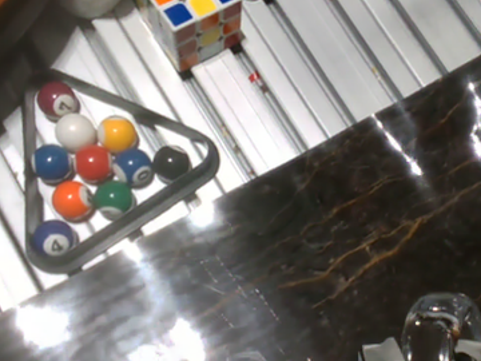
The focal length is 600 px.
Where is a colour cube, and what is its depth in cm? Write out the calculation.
Pixel: (191, 8)
Edge pixels: (150, 26), (239, 26)
Size in the image = 239 - 150 = 89 px
Real size ≈ 6.4 cm
Distance from the camera = focal length · real size / size in the image = 600 · 6.4 / 89 = 43.1 cm
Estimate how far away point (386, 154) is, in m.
0.46
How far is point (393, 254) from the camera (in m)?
0.44
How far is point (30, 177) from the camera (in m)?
0.41
